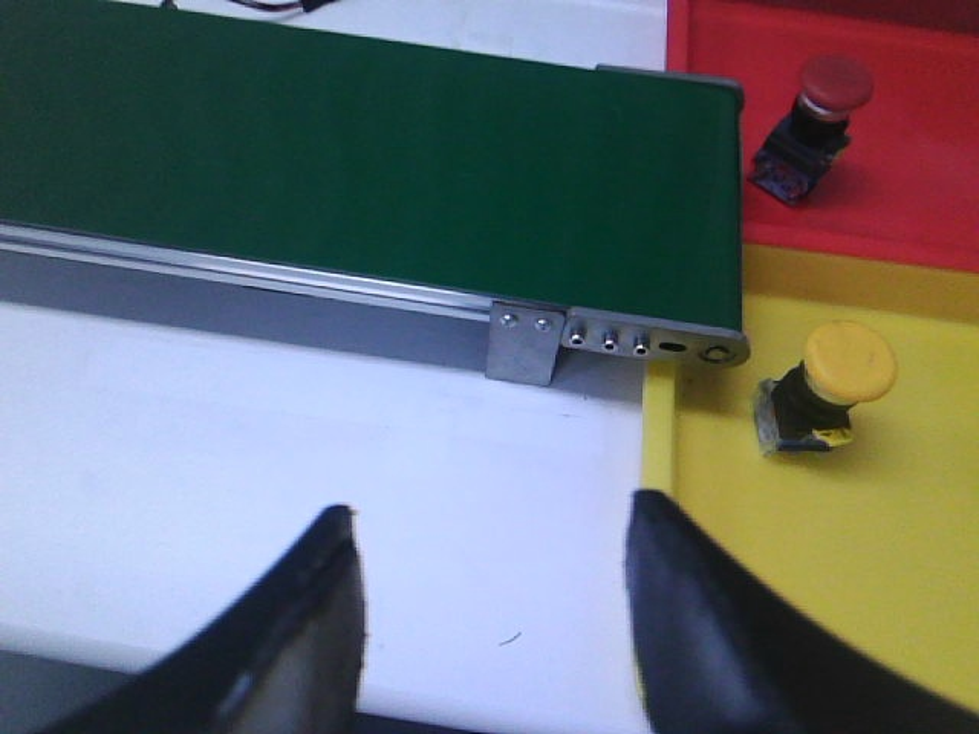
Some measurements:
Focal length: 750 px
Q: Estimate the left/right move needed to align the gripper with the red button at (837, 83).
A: 175 millimeters right
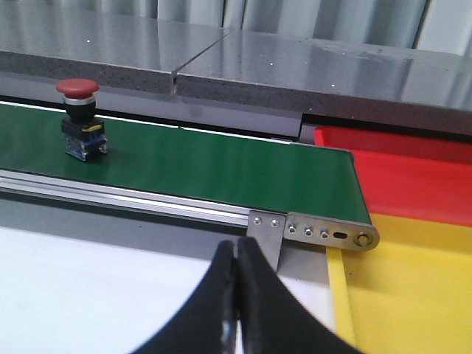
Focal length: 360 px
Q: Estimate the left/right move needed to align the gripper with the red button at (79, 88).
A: 148 millimeters left
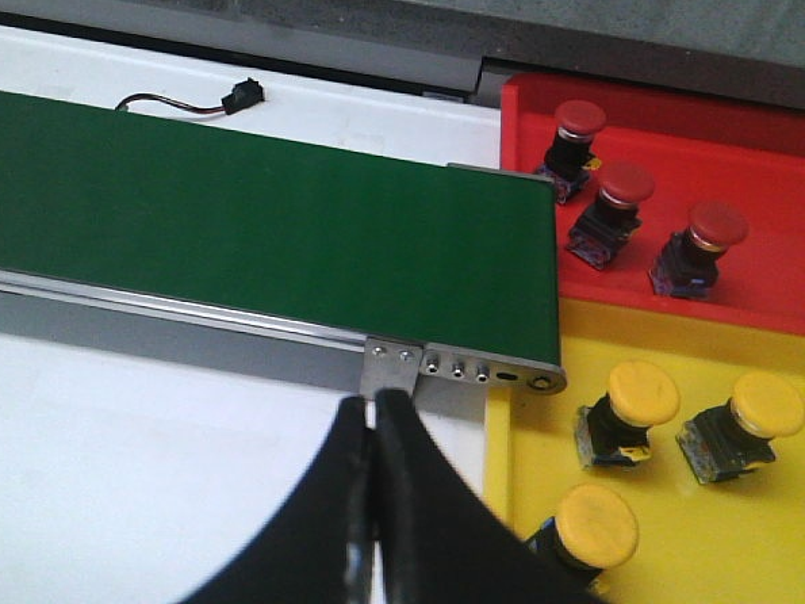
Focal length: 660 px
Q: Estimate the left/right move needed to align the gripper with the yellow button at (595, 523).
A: 101 millimeters right
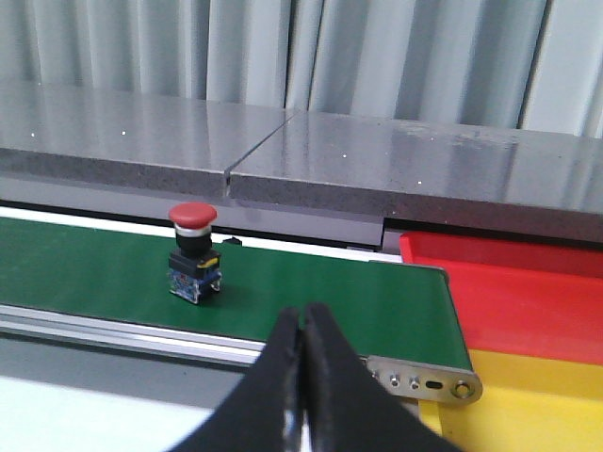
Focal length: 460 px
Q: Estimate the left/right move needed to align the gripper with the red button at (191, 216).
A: 91 millimeters left
